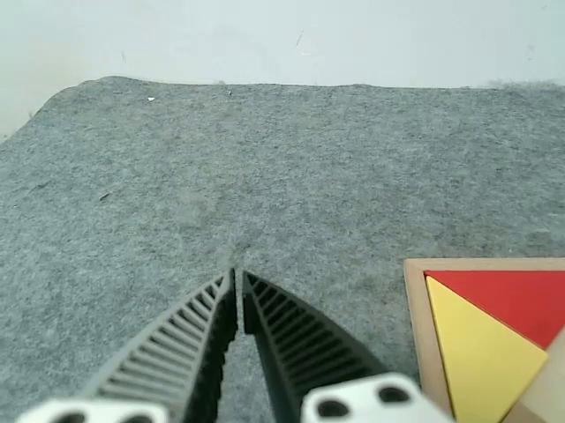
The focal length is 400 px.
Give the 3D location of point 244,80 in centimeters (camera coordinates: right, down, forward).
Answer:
(-4.5, -16.0, 47.8)

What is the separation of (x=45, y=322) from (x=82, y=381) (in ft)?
0.184

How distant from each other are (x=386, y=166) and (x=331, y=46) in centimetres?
17.8

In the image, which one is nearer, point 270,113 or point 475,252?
point 475,252

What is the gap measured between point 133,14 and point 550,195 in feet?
1.499

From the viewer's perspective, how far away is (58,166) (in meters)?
0.392

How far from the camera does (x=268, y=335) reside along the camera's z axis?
9.7 centimetres

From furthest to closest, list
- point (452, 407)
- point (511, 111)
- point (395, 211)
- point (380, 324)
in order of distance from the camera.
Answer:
point (511, 111)
point (395, 211)
point (380, 324)
point (452, 407)

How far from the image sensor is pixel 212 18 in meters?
0.445

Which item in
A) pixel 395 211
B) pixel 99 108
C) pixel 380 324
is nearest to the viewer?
pixel 380 324

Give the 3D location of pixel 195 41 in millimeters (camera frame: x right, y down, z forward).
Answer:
(-100, -200, 464)

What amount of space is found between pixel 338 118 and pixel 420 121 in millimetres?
78

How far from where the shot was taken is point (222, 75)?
0.480m

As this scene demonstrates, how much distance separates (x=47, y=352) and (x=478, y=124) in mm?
378

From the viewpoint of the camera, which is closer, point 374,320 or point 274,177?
point 374,320

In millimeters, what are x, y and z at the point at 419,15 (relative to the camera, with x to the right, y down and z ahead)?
(139, -199, 401)

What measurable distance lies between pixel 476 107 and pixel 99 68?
0.443m

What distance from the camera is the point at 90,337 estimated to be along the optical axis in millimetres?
243

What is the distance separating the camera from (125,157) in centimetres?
38.9

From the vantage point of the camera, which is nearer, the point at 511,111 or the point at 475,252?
the point at 475,252

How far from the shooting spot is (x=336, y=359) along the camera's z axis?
0.085 m

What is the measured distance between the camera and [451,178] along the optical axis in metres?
0.310

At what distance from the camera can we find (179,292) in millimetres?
259
